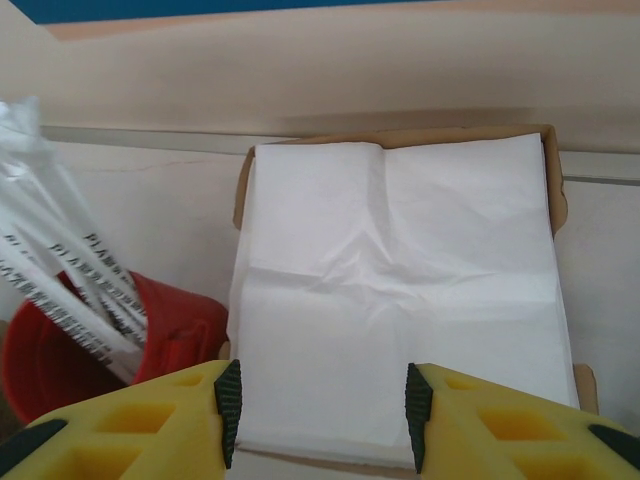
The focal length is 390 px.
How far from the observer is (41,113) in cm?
43.4

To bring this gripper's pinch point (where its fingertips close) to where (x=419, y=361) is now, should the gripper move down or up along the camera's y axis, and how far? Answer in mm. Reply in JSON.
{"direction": "down", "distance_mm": 39}

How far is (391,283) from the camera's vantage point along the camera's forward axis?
0.252 m

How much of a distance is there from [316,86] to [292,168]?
67mm

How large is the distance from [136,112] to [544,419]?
0.424 metres

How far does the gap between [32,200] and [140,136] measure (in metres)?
0.276

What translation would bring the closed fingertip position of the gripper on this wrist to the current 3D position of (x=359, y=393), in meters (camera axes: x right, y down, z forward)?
(0.023, 0.058, 0.140)

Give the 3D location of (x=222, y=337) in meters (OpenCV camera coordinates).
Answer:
(-0.066, 0.067, 0.269)

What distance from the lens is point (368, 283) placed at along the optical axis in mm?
255

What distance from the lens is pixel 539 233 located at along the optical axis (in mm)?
242

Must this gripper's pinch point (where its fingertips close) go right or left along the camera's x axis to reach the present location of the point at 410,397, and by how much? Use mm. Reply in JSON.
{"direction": "right", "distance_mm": 20}

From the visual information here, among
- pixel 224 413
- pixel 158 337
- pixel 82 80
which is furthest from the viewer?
pixel 82 80

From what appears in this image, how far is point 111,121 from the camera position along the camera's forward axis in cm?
41.7

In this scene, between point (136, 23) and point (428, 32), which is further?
point (136, 23)

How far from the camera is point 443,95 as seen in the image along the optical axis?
0.908 feet

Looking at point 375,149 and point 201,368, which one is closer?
point 201,368

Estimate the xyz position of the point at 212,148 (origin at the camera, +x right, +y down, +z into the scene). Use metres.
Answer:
(-0.103, -0.090, 0.383)

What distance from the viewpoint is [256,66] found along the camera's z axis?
0.289m

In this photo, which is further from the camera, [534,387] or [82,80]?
[82,80]

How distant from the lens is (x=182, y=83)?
328 mm

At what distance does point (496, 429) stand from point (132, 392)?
0.069 metres

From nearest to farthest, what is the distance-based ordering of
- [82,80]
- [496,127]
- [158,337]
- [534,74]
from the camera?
[158,337] → [534,74] → [496,127] → [82,80]

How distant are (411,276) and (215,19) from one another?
0.686 ft

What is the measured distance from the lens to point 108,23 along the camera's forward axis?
0.277m

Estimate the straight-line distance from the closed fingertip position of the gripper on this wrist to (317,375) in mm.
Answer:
158

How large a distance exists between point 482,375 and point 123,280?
0.204 m

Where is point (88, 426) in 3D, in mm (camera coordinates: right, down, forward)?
(-37, 30, 63)
